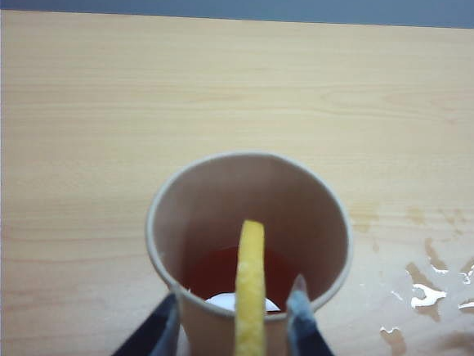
(1) Does moving the lemon slice to where the paper cup is mean moving it farther from the camera or closer to the camera?
Solution: Farther.
(2) When the lemon slice is moved to the paper cup, is the motion up or down in the image?
Solution: Up.
(3) For lining up with the paper cup, which lateral direction is correct for the gripper?
Solution: Left.
